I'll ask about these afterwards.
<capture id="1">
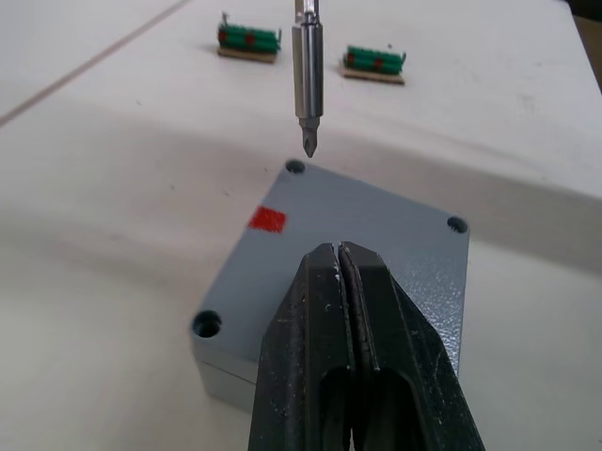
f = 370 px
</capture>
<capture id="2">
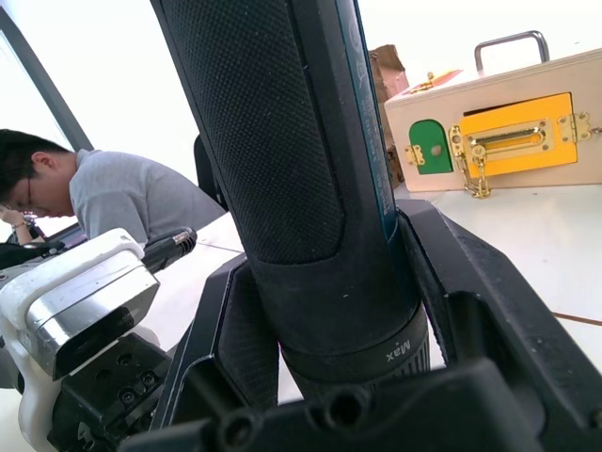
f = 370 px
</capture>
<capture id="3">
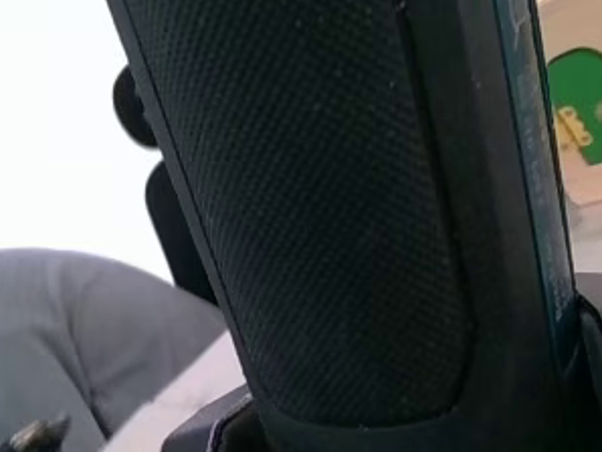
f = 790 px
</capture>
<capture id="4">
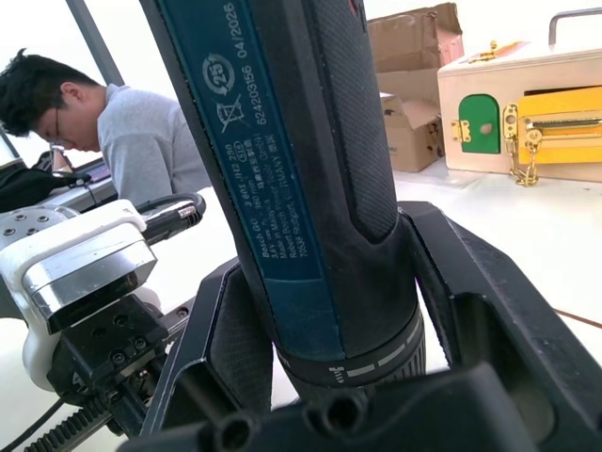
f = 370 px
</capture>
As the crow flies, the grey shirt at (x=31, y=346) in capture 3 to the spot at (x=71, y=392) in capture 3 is 72 mm.
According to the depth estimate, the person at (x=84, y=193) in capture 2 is 899 mm from the camera.
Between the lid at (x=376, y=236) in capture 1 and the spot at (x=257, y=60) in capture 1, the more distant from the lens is the spot at (x=257, y=60) in capture 1.
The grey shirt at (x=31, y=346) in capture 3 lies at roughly 945 mm from the camera.
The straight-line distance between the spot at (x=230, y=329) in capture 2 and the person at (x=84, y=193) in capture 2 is 987 mm.
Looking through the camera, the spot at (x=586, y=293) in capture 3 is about 76 mm away.
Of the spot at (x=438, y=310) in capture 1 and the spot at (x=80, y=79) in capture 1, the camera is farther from the spot at (x=80, y=79) in capture 1.
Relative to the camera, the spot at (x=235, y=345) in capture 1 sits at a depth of 95 mm.
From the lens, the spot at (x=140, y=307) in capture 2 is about 130 mm away.
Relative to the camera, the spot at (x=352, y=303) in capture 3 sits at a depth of 63 mm.
